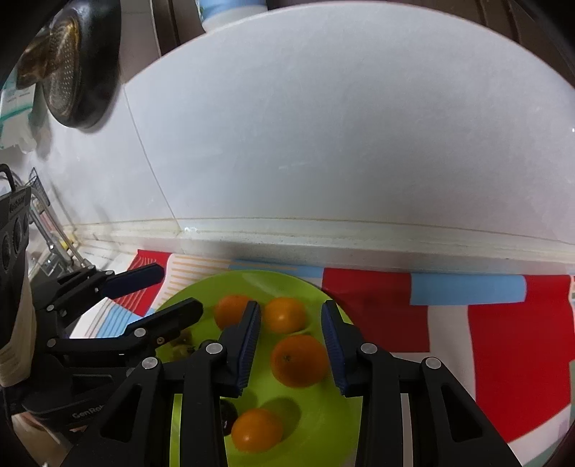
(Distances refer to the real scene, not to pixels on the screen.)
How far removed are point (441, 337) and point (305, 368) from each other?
0.412ft

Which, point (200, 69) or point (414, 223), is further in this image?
point (414, 223)

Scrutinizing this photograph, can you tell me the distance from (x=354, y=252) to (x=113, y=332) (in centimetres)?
30.4

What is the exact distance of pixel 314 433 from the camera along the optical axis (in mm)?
110

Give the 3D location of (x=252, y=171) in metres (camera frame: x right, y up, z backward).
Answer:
(-0.033, 0.065, -0.182)

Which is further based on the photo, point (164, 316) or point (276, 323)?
point (276, 323)

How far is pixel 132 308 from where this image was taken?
0.744 ft

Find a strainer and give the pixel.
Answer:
[61,61]

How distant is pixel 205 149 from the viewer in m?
0.175

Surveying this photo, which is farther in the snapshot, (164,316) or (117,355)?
(164,316)

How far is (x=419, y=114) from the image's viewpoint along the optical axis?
0.370 ft

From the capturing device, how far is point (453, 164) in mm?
127

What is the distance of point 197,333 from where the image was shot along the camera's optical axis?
18.5cm

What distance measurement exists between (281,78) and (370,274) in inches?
7.20

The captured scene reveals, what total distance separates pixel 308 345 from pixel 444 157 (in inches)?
6.66

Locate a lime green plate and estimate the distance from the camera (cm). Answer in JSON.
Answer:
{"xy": [323, 424], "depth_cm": 11.4}

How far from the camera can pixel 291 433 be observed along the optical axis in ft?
0.376

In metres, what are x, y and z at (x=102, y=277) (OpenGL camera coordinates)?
(-0.141, -0.023, -0.120)

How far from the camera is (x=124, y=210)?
274 millimetres
